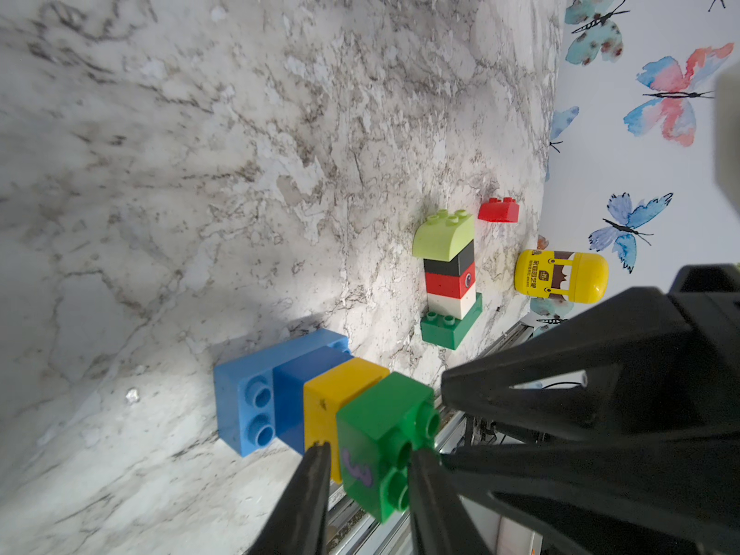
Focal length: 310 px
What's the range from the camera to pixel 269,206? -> 5.6 in.
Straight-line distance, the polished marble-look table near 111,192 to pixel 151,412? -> 2.9 in.
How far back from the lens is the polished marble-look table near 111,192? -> 3.8 in.
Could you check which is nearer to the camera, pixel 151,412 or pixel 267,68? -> Pixel 151,412.
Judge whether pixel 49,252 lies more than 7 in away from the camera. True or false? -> False.
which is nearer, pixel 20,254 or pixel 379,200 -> Pixel 20,254.
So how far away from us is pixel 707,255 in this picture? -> 21.6 in.
